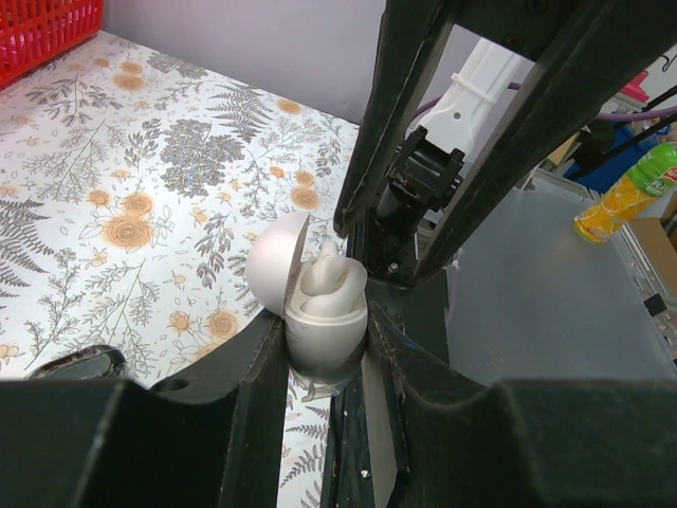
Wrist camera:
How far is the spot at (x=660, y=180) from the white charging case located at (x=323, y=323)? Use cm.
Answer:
73.2 cm
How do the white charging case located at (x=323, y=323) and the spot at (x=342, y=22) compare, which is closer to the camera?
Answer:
The white charging case located at (x=323, y=323)
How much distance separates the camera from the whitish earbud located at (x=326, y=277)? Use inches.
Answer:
4.8 in
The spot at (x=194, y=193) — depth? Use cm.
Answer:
48.9 cm
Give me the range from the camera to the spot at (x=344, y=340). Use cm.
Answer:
11.1 cm
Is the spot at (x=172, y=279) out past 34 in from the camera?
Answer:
No
